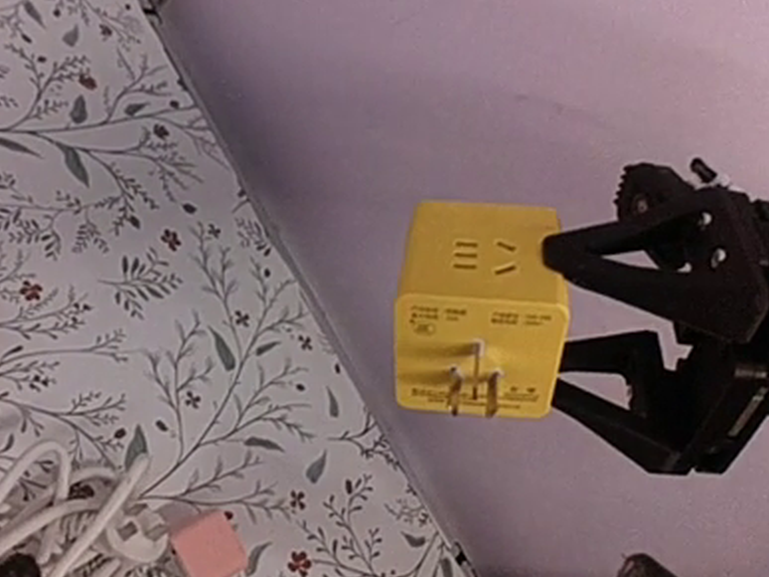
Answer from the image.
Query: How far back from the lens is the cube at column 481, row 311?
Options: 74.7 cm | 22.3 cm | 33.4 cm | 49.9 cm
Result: 22.3 cm
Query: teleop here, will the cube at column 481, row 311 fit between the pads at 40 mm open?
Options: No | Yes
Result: No
